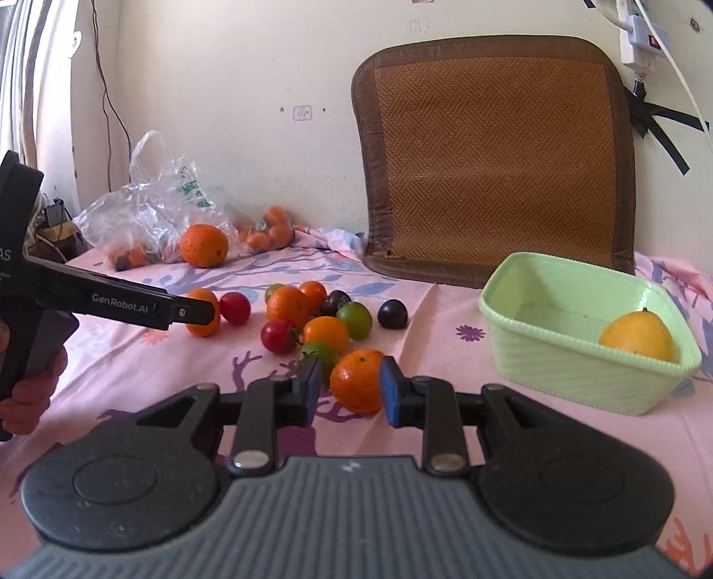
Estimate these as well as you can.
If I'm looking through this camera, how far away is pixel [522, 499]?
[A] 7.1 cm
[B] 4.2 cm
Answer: [B]
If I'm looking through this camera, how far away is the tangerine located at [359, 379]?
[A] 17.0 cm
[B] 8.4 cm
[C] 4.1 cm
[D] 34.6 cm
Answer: [A]
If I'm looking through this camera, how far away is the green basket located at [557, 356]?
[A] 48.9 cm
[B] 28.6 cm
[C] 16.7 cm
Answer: [C]
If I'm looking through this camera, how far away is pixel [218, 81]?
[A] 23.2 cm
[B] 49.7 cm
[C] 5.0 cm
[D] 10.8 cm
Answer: [B]
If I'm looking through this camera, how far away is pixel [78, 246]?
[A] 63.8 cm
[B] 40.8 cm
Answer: [A]
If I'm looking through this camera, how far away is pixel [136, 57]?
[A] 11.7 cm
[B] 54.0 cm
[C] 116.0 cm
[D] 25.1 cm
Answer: [B]
